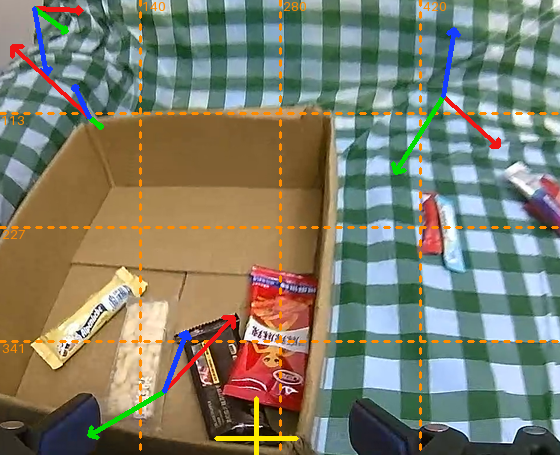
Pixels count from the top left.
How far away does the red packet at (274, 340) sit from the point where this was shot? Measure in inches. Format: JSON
{"value_in": 13.8}
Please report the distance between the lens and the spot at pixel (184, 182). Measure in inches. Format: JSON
{"value_in": 20.7}
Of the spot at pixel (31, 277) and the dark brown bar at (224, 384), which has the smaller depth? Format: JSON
{"value": "dark brown bar at (224, 384)"}
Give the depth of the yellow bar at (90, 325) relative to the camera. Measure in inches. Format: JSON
{"value_in": 14.6}
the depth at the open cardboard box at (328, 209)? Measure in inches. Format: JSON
{"value_in": 13.4}
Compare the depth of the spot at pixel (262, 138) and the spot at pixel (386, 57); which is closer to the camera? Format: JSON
{"value": "spot at pixel (262, 138)"}
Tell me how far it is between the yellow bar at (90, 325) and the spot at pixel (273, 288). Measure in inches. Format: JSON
{"value_in": 6.7}
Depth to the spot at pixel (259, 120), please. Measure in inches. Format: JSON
{"value_in": 17.9}
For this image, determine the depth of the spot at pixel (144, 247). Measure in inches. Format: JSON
{"value_in": 18.1}
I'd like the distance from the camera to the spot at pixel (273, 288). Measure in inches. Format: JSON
{"value_in": 15.5}
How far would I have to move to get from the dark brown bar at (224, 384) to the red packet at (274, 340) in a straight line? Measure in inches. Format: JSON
{"value_in": 2.2}
